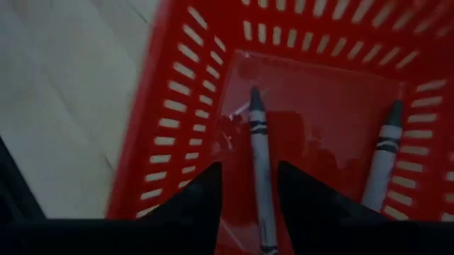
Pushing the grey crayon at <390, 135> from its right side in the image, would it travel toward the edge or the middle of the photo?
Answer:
the middle
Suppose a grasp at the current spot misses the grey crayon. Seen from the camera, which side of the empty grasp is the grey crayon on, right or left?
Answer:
right
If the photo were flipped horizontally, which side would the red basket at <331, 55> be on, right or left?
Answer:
left
